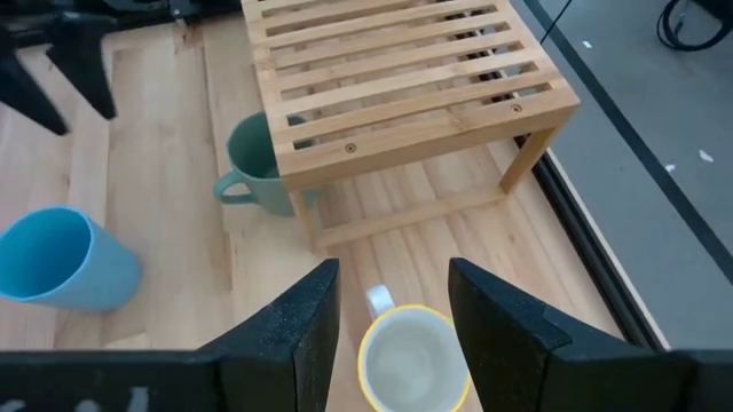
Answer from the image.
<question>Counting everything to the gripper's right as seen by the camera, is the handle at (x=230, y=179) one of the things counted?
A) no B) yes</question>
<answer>A) no</answer>
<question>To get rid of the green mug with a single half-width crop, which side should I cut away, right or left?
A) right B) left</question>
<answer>B) left</answer>
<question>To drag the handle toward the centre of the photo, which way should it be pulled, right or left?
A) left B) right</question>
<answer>B) right</answer>
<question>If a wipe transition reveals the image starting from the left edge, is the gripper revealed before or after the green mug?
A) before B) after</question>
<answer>B) after</answer>
